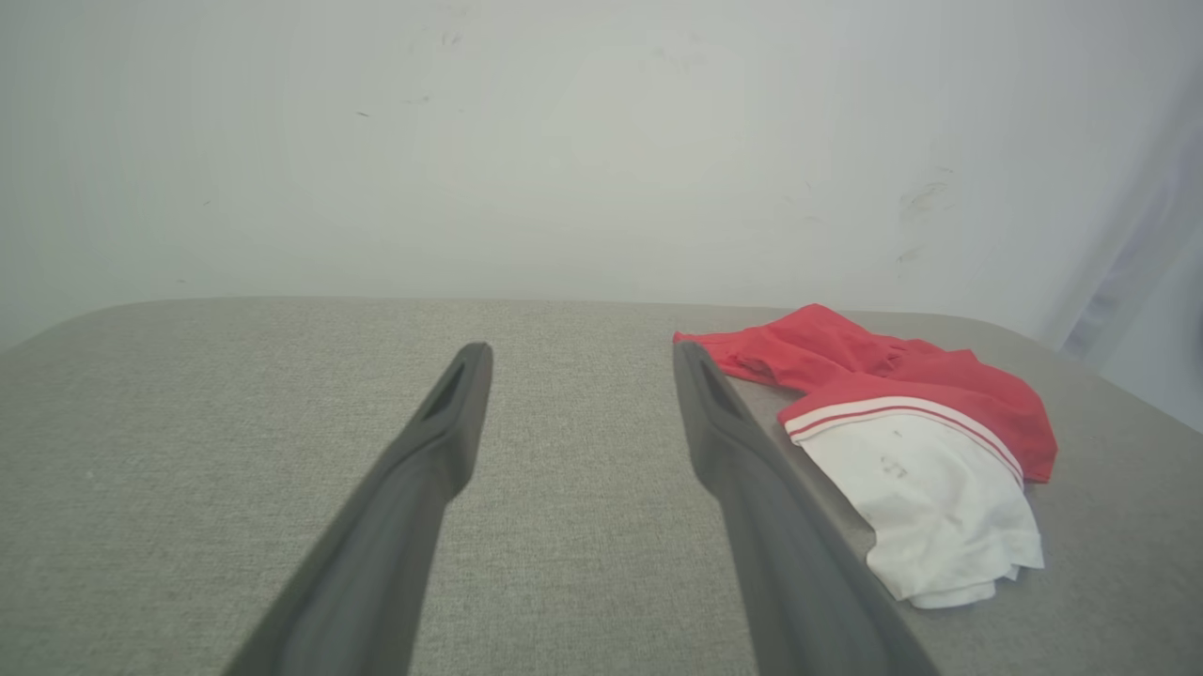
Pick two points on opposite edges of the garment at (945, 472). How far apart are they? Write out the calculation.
Real span ≈ 21.7 cm
Endpoints: (803, 308), (1026, 566)
Span in the image = sqrt((1026 - 803)^2 + (566 - 308)^2) = 341 px
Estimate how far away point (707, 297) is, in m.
0.75
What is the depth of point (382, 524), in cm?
6.3
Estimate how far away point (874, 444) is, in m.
0.26
